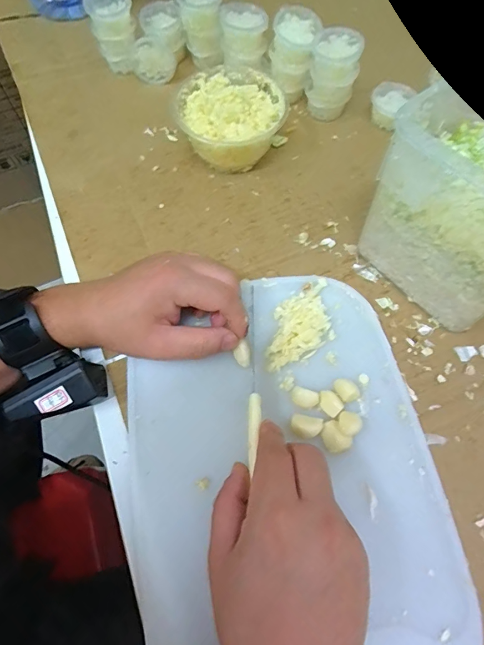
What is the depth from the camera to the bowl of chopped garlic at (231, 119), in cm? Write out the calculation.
Opposite edges: (175, 112), (288, 112)
Actual size across the line of sight ≈ 11.5 cm
Apparent size = 288 - 175 = 113 px
Focal length ≈ 400 px
Depth = focal length × actual size / apparent size = 400 × 11.5 / 113 = 40.7 cm
